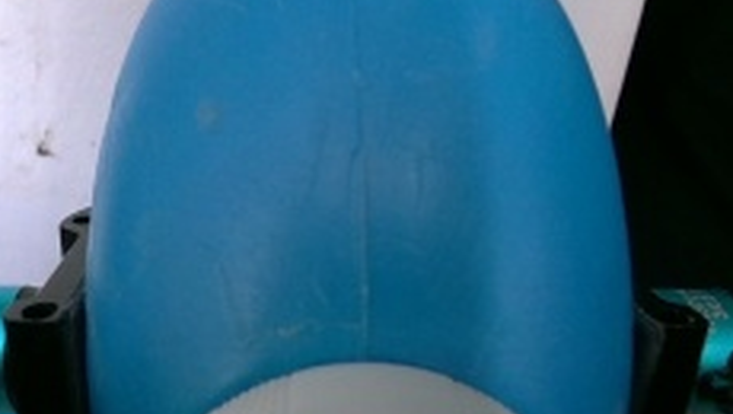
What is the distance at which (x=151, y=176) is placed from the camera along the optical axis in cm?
7.4

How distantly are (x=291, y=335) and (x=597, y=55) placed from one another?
28.9 centimetres

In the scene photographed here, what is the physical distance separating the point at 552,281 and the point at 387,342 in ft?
0.063

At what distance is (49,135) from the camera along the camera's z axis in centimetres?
31.1

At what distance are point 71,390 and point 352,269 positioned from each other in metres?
0.037

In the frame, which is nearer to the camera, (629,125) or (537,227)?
(537,227)

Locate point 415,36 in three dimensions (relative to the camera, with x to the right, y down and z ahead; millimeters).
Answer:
(5, -19, 79)

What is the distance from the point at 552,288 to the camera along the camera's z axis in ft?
0.250

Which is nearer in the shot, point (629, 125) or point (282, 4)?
point (282, 4)

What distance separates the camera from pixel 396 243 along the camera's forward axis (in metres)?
0.073

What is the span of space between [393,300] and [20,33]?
29.0cm

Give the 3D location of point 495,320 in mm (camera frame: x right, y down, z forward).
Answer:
(13, 12, 74)

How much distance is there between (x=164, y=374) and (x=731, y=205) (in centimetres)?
44.2

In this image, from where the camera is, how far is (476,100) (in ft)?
0.257

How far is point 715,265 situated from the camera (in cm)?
45.6

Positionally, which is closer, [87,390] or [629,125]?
[87,390]

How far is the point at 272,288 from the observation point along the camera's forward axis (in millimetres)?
70

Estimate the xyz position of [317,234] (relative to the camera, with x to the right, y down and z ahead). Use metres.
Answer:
(-0.005, 0.003, 0.072)

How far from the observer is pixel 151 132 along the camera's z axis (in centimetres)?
7.6

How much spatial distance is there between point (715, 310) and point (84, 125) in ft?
0.931

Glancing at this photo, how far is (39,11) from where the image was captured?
0.969ft
